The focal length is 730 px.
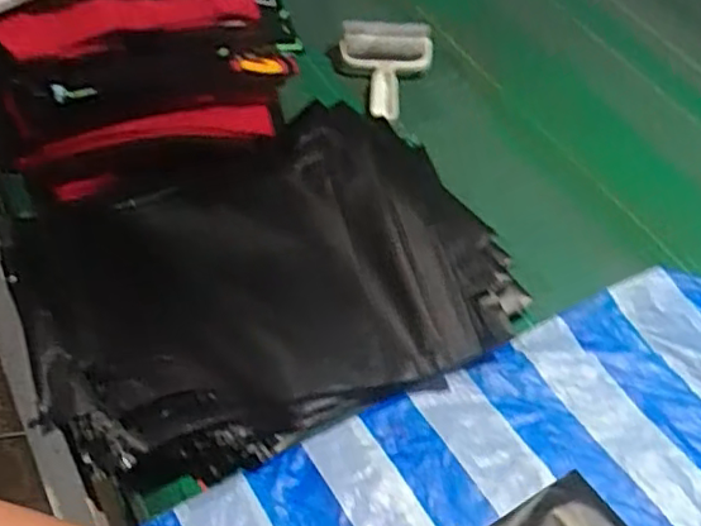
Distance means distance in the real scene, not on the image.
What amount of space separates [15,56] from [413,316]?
1.371 feet

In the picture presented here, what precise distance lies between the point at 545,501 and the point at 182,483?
31.7 centimetres

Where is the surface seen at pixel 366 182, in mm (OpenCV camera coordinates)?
(18, -81, 782)

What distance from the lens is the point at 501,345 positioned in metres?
0.703

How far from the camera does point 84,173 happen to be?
0.802m

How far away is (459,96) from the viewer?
3.154 ft

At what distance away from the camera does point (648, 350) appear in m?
0.701

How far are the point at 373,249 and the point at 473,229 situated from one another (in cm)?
10.5

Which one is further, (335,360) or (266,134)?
(266,134)

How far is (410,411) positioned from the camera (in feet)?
2.162

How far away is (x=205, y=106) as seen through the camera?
80.6 cm

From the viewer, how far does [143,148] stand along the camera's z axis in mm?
788

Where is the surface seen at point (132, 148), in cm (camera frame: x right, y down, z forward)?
(-22.6, -11.4, 78.6)

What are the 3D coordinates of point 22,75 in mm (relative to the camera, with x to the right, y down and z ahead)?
(-292, -163, 687)

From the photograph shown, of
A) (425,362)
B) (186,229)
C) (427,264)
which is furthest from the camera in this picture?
(186,229)

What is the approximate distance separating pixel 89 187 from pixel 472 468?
1.660ft

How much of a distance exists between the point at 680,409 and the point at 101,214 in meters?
0.621

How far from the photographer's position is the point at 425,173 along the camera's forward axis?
766 millimetres

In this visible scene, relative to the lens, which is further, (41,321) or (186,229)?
(186,229)

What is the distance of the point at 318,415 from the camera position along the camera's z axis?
2.145 ft

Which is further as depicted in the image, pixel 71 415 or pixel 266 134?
pixel 266 134

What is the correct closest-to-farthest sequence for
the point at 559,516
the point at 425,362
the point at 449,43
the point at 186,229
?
the point at 559,516 → the point at 425,362 → the point at 186,229 → the point at 449,43

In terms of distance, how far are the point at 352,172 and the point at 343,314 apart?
0.165 meters
